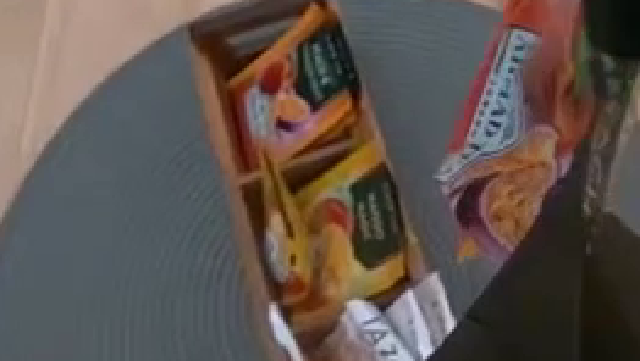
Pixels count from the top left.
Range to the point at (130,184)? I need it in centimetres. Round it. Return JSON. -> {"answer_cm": 46}
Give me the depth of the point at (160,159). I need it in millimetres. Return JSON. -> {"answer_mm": 463}
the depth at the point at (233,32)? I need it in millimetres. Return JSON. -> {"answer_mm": 425}
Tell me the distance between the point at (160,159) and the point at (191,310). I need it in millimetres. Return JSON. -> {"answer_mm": 86}
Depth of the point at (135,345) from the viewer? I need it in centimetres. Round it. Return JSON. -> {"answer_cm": 43}
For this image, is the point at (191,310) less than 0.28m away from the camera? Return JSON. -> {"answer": false}
